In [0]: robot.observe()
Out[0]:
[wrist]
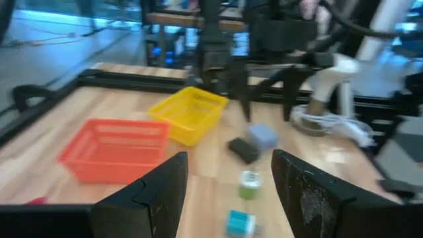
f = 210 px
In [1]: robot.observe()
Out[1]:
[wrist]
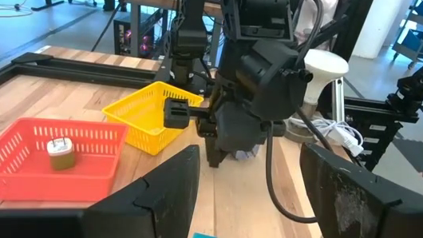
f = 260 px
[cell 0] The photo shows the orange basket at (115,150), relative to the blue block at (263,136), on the left.
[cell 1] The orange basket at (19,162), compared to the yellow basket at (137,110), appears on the left side in the image.
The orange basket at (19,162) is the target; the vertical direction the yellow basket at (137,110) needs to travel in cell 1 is down.
